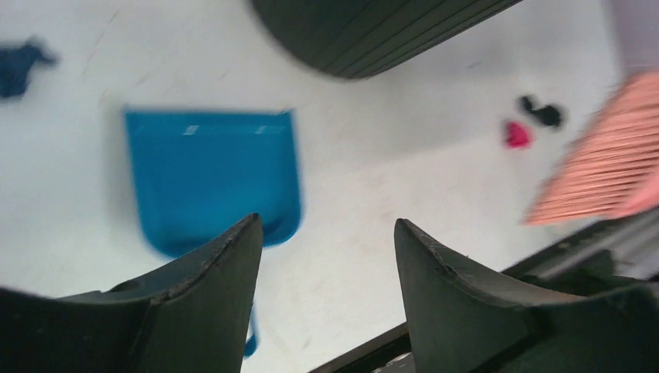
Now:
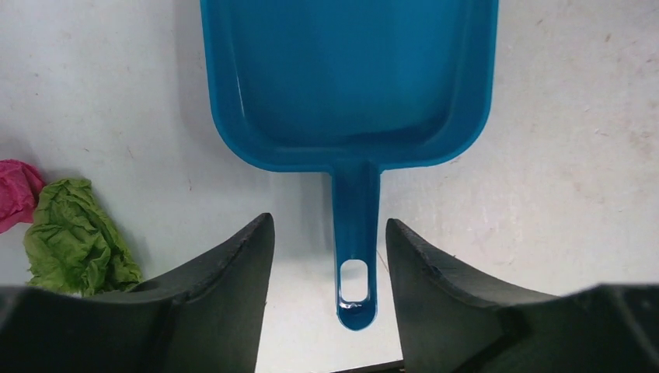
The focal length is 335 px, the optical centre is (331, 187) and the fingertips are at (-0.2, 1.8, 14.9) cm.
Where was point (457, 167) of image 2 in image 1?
[295, 245]
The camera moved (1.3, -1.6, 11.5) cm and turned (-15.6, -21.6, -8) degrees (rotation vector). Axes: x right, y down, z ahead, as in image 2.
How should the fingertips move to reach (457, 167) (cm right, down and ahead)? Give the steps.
In image 1: (295, 245)
Lens distortion: small
With the camera's turn undone = (295, 245) rotated by (15.6, 21.6, 8) degrees = (422, 156)
Parallax in x = 422 - 457 = -35 px
Pixels from centre = 422 - 331 = 91 px
Depth = (focal length * move right - pixels from centre * move ahead) / parallax = (335 * 1.3 - 91 * 11.5) / (-35) = (435.5 - 1046.5) / (-35) = -611 / (-35) = 17.5 cm
Right of the camera = (x - centre x) * depth / focal length = (457 - 331) * 17.5 / 335 = 6.6 cm
Down from the camera = (y - centre y) * depth / focal length = (167 - 187) * 17.5 / 335 = -1.0 cm
From the fingertips = (right, down, depth) - fingertips = (6.6, -1.0, 17.5) - (-0.2, 1.8, 14.9) = (6.8, -2.8, 2.6) cm
Between the fingers? no
